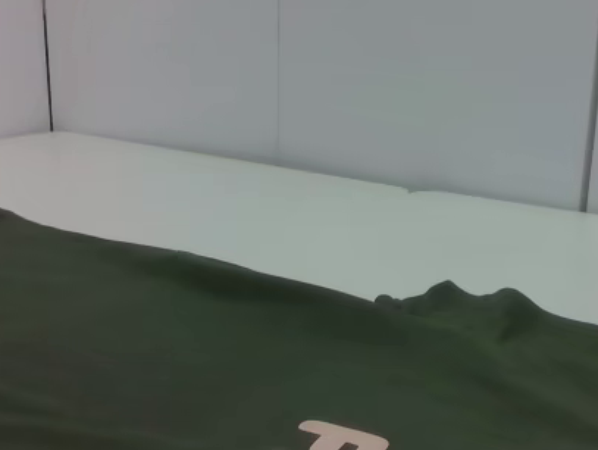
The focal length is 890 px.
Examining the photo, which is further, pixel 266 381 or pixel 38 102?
pixel 38 102

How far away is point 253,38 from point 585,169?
415 mm

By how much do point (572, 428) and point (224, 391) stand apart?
17.6cm

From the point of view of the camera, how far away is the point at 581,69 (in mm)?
849

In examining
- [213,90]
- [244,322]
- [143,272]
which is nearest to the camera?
[244,322]

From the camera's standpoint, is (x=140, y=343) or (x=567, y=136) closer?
(x=140, y=343)

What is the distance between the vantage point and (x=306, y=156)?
3.451ft

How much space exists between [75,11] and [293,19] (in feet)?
1.092

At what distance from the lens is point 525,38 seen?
87.4cm

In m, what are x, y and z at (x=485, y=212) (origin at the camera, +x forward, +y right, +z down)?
(0.875, 0.183, -0.012)

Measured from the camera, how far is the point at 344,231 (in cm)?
79.2

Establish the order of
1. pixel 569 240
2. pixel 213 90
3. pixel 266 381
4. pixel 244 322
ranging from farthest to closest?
1. pixel 213 90
2. pixel 569 240
3. pixel 244 322
4. pixel 266 381

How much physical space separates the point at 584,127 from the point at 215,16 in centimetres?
45.9

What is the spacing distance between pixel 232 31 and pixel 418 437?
737 mm

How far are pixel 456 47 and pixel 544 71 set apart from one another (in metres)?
0.097

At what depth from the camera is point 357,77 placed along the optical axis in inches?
38.98

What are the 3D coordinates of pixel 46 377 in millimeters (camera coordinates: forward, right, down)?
(487, -135, 82)

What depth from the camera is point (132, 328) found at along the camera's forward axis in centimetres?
55.5

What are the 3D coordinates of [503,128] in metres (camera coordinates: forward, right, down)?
(0.908, 0.208, -0.098)

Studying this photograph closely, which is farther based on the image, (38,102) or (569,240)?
(38,102)

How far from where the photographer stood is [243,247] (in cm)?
74.0

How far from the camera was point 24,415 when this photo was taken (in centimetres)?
44.2

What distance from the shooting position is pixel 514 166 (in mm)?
910
